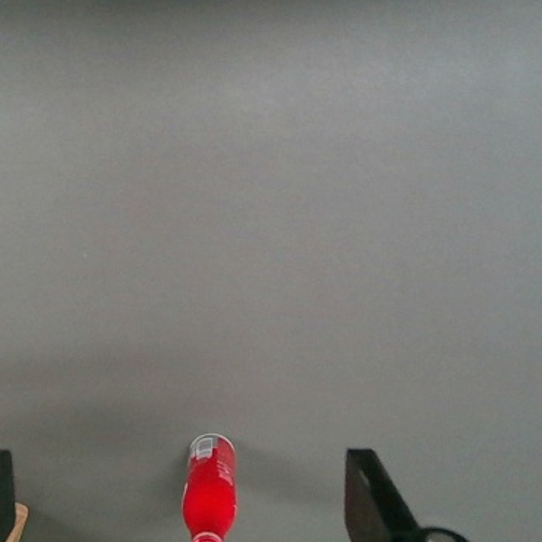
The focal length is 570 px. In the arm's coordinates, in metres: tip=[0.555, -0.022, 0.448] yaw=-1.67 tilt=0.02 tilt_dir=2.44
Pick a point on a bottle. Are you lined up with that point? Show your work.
Bottle: pixel (213, 500)
Spot straight below the gripper: (207, 252)
Offset right in the picture ≈ 0.002 m
Offset up in the picture ≈ -0.214 m
Picture right, in the arm's axes = (cos(yaw), sin(yaw)) = (cos(-1.67), sin(-1.67)) = (-0.099, -0.995)
Picture up, in the arm's axes = (-sin(yaw), cos(yaw)) = (0.995, -0.099)
Move = offset right · picture right + offset up · picture up = 0.002 · (-0.099, -0.995) + (-0.214) · (0.995, -0.099) = (-0.213, 0.019) m
New position = tip + move = (0.555, -0.022) + (-0.213, 0.019) = (0.342, -0.003) m
Distance to move = √((-0.213)² + 0.019²) = 0.214 m
Lined up (within 0.02 m)? 0.214 ≥ 0.02, so no
